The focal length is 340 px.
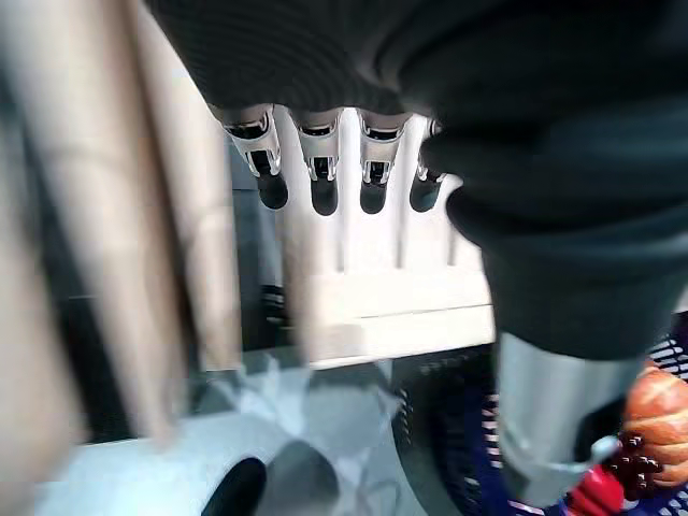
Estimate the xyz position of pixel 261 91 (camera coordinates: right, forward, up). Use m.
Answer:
(-0.020, 0.076, 0.042)

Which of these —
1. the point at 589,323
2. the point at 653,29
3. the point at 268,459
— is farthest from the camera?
the point at 268,459

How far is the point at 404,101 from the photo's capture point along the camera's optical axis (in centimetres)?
6.3

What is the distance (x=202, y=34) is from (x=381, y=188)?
0.350 feet

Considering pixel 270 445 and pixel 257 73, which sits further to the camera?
pixel 270 445

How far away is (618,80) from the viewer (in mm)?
41

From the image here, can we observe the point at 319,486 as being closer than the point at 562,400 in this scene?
No

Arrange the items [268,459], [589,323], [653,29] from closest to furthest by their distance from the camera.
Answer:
[653,29] < [589,323] < [268,459]

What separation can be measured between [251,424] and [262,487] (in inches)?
4.08

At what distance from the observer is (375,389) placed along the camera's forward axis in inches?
27.33

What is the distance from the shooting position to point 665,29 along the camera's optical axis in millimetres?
37

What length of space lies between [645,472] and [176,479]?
71.3 cm

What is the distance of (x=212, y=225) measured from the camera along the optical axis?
19.5cm

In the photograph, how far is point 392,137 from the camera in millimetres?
134

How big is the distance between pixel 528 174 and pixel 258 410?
2.143ft

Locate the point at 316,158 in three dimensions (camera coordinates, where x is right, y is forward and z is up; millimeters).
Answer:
(-14, 141, 50)

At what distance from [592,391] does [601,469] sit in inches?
23.36

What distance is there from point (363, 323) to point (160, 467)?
1.673ft

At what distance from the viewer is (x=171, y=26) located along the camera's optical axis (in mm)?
63

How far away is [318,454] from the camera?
62.3cm

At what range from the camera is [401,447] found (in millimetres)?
650

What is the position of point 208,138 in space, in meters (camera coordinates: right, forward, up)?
(-0.074, 0.174, 0.072)

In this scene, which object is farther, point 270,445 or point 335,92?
point 270,445
